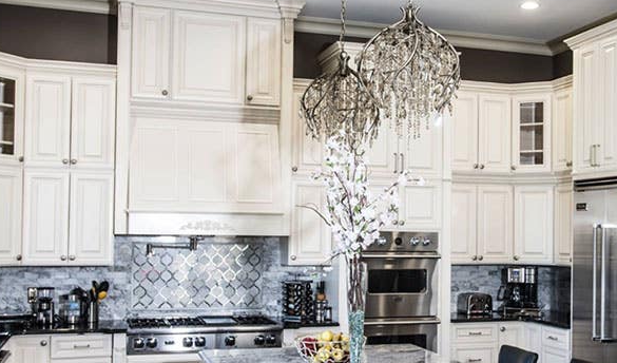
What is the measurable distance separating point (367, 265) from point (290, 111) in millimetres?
1359

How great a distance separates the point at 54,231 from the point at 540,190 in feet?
13.1

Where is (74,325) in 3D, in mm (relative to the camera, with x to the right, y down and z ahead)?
(-1716, 1068, 6314)

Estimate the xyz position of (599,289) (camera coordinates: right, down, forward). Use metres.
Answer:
(2.10, 0.78, 5.78)

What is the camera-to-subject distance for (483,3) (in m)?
6.43

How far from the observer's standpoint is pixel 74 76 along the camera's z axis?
637cm

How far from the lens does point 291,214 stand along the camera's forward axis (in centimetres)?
657

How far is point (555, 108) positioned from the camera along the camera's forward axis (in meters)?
7.05

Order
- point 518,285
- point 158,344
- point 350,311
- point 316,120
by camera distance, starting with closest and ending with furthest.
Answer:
point 350,311, point 316,120, point 158,344, point 518,285

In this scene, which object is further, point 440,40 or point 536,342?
point 536,342

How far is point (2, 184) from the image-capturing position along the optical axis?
6.14 m

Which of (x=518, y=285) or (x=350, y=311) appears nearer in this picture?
(x=350, y=311)

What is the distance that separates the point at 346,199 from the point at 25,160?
10.8 ft

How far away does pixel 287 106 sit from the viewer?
6530mm

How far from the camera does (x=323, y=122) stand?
4940 mm

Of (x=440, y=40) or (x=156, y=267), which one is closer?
(x=440, y=40)

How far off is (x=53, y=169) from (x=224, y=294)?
165cm

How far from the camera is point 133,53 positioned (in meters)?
6.34

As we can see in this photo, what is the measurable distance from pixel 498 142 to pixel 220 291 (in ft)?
8.87

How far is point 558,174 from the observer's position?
700cm

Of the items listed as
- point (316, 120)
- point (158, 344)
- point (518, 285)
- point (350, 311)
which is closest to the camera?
point (350, 311)

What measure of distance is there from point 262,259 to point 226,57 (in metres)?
1.68

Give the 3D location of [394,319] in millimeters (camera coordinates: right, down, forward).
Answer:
(693, 1100, 6537)
